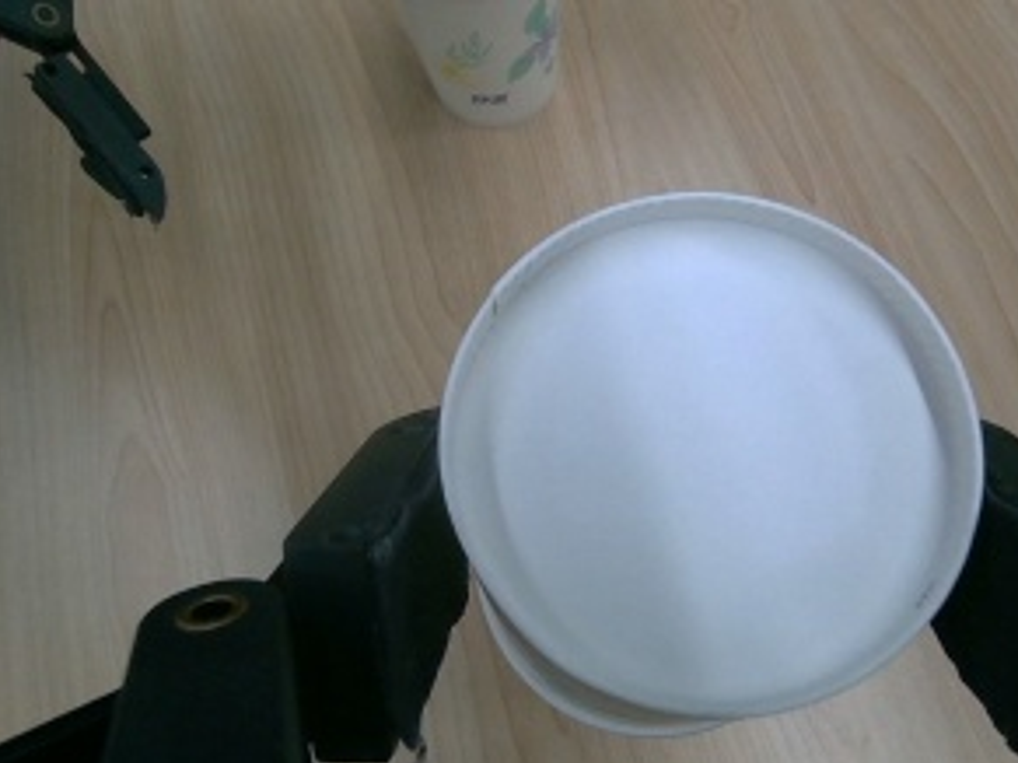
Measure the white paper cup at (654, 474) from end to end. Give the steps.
Real span ≈ 5.3 cm
Edges: (464, 538), (965, 371)
Span in pixels = √((965 - 464)² + (538 - 371)²) = 528 px
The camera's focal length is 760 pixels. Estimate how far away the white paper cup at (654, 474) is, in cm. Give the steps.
Depth = focal length · real span / span in pixels = 760 · 5.3 / 528 = 7.6 cm
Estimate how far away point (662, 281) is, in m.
0.082
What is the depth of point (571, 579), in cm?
7.4
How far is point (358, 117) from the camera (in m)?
0.323
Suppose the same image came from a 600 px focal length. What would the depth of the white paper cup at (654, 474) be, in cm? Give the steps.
Depth = focal length · real span / span in pixels = 600 · 5.3 / 528 = 6.0 cm
